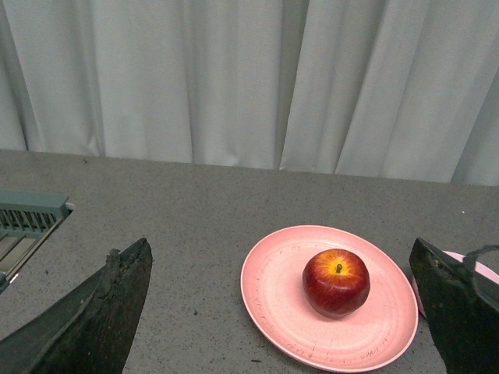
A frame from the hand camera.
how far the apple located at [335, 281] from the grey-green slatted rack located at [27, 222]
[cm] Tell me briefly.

About 58.2 cm, straight-line.

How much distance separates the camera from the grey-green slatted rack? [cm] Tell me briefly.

Depth: 59.7 cm.

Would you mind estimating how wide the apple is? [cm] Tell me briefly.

7.9 cm

